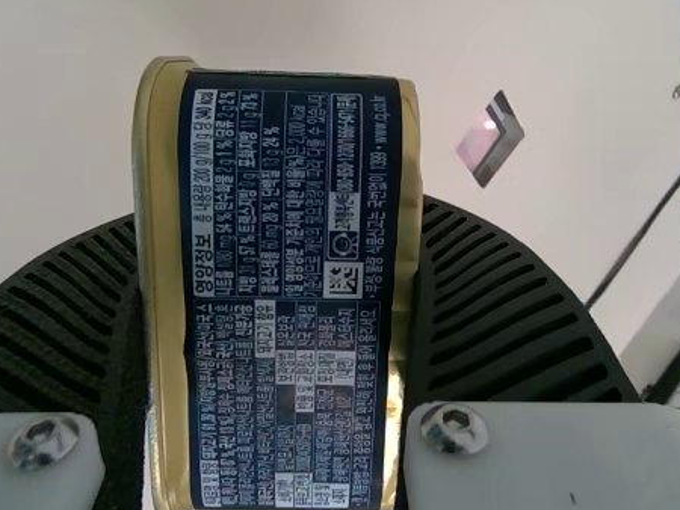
Input: Work out which of point (307, 294) and point (157, 33) is closer to the camera.
A: point (157, 33)
B: point (307, 294)
Output: B
Input: How far back from the lens is point (293, 59)?
A: 125.2 cm
B: 270.7 cm
C: 57.9 cm
D: 26.8 cm
Output: D
Input: In terms of distance to the camera, which is greater: point (209, 494) or point (644, 291)?
A: point (209, 494)
B: point (644, 291)
Output: B
Input: How far away does point (38, 480) sit from the point where this was shot?
A: 6.3 cm
B: 4.2 cm
C: 2.8 cm
Output: A
Input: How far away from the viewer does point (37, 275) sit?
A: 2.4 cm
B: 10.1 cm
C: 1.2 cm
D: 4.9 cm
Output: B
Input: Measure the straight-line distance from point (38, 480) to point (293, 59).
A: 33.9 cm
B: 23.5 cm
Output: B
